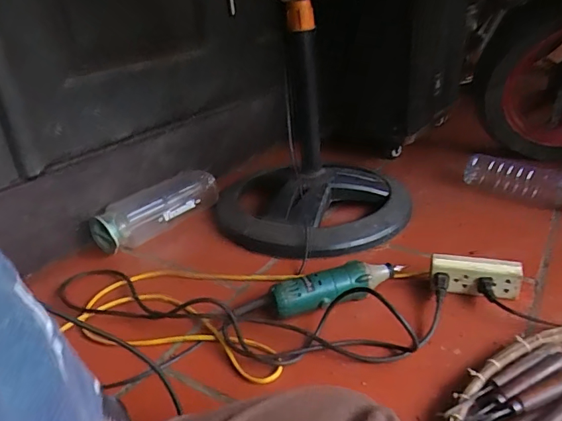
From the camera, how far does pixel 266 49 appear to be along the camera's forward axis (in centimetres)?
107.6

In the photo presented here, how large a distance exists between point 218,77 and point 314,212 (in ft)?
1.478

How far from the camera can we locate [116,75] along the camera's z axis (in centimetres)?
90.3

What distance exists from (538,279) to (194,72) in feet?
2.725

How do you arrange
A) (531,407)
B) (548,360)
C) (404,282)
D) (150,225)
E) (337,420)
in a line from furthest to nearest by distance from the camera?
(150,225) → (404,282) → (548,360) → (531,407) → (337,420)

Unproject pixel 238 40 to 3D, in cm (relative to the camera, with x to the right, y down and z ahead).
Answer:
(-9.8, -39.9, 109.6)

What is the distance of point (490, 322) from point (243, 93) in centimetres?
77.9

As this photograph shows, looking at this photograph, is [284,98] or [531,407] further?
[284,98]

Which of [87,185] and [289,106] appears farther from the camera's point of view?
[289,106]

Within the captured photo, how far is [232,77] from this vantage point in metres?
1.118

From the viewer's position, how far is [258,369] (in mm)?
582

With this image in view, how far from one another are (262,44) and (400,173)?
0.445 meters

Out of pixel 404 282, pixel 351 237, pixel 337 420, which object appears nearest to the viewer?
pixel 337 420

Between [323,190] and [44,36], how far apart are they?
0.560 meters

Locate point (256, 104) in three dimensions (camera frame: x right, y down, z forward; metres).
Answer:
(-0.058, -0.260, 1.144)

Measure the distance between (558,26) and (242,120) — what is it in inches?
30.19

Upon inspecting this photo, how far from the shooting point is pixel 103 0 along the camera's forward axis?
0.835 meters

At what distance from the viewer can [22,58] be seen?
834 mm

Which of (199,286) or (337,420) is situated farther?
(199,286)

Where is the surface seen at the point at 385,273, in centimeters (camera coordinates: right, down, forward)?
(16.1, 9.6, 70.0)

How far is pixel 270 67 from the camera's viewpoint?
3.461ft

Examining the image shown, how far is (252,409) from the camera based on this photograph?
0.350m

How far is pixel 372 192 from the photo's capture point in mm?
942
